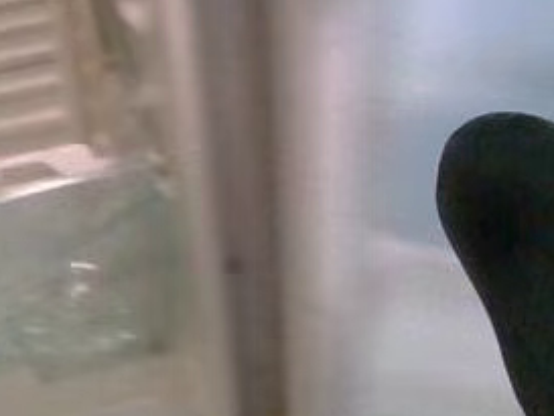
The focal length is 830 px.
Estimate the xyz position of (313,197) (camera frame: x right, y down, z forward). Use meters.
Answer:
(0.009, -0.003, 0.233)

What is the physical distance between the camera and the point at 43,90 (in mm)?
487

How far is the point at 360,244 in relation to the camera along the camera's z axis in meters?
0.26

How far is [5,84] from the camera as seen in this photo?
49.2cm

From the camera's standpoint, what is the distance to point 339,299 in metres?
0.28

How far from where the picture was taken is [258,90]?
1.056 ft

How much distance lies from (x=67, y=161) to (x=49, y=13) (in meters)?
0.13

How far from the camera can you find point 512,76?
27.4 cm

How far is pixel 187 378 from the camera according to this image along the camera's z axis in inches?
25.12

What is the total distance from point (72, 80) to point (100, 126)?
44 millimetres

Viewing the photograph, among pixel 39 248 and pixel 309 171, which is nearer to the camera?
pixel 309 171

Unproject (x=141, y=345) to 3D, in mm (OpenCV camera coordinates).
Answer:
(-106, 106, 644)

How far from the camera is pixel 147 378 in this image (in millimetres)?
637

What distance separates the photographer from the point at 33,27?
526mm

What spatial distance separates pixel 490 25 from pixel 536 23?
0.043 feet

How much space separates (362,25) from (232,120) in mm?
113

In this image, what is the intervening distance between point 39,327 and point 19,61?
0.680 feet

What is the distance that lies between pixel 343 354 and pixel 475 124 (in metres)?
0.21

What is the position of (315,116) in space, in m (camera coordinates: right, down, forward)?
(0.009, -0.024, 0.215)
